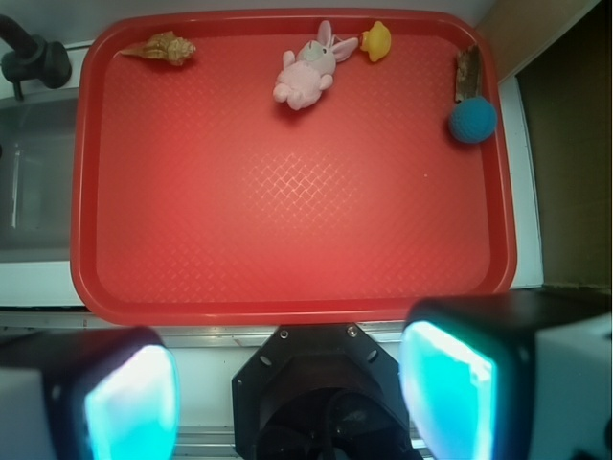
how wide the yellow toy is?
A. 0.033 m B. 0.056 m C. 0.096 m D. 0.019 m
-> A
Distance, the shell located at [161, 46] to the yellow toy located at [377, 40]?
A. 0.209 m B. 0.105 m C. 0.148 m
-> A
